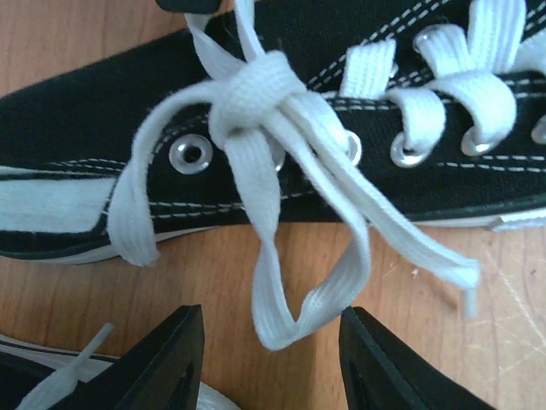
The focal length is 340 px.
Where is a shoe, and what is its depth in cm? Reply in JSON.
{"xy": [398, 128], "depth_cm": 7.2}
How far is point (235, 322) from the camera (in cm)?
12.3
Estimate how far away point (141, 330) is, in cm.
12.8
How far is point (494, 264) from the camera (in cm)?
11.2
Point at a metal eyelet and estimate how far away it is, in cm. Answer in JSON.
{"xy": [190, 154], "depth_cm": 7.7}
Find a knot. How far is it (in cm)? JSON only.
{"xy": [254, 91], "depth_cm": 6.1}
